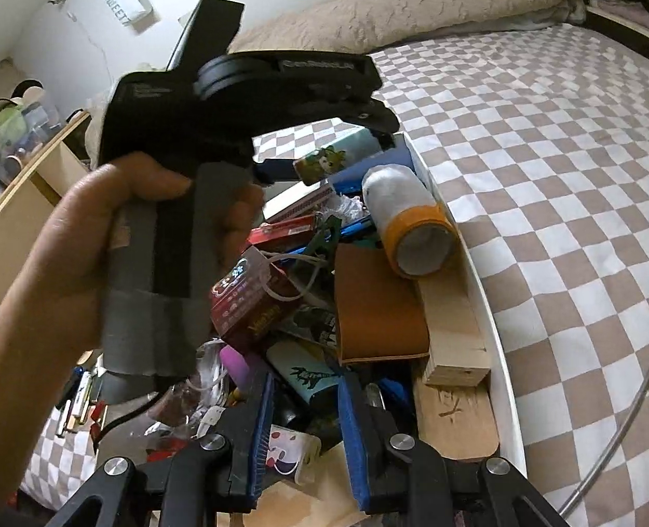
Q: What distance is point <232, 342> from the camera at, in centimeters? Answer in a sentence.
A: The distance between the lens and point <232, 342> is 18.6 centimeters.
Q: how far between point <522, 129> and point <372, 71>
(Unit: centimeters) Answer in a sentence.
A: The distance from point <522, 129> to point <372, 71> is 37.6 centimeters.
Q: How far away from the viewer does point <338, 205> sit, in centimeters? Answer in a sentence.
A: Looking through the camera, point <338, 205> is about 27.8 centimeters away.
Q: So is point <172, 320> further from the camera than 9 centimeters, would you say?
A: yes
